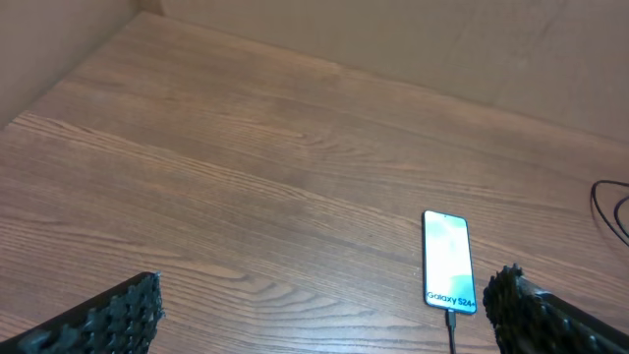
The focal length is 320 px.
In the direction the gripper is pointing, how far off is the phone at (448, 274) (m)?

0.296 m

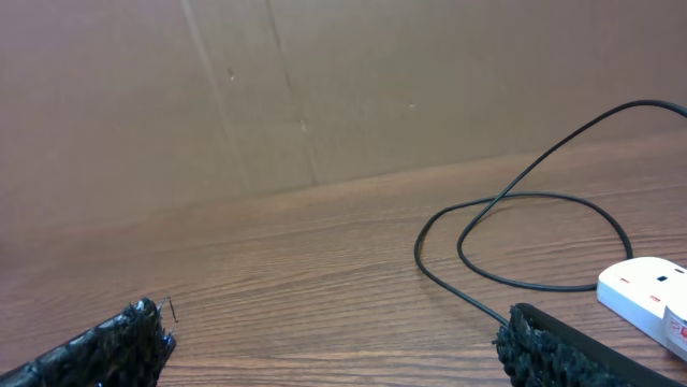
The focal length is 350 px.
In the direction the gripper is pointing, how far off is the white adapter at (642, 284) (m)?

0.149 m

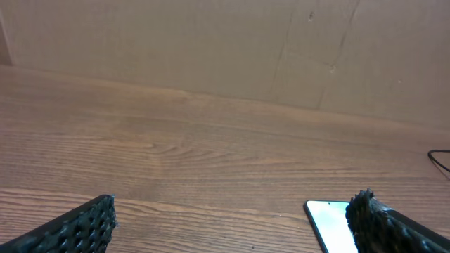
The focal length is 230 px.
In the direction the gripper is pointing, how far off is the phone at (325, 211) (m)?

0.161 m

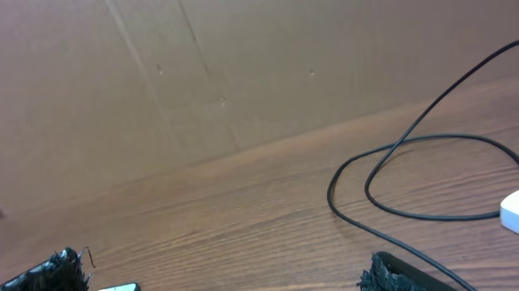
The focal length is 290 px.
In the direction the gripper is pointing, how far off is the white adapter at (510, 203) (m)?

0.151 m

